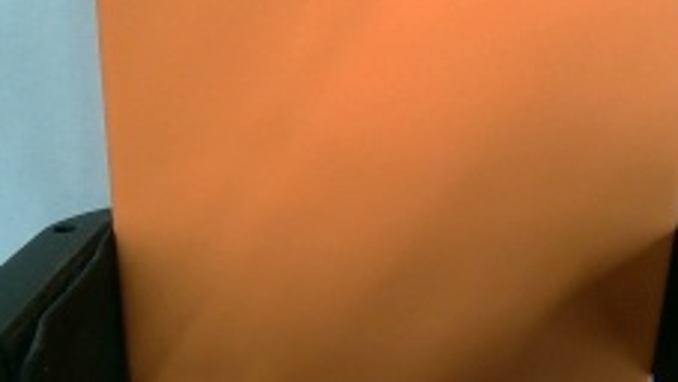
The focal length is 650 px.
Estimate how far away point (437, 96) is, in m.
0.075
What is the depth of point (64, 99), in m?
0.091
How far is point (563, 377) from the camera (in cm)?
8.4
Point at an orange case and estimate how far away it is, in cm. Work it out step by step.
Pixel: (404, 58)
Edges: (120, 244), (667, 244)
Size in pixels = 667 - 120 = 547 px
Physical size ~ 6.7 cm
Distance from the camera = focal length * physical size / size in pixels = 650 * 6.7 / 547 = 8.0 cm
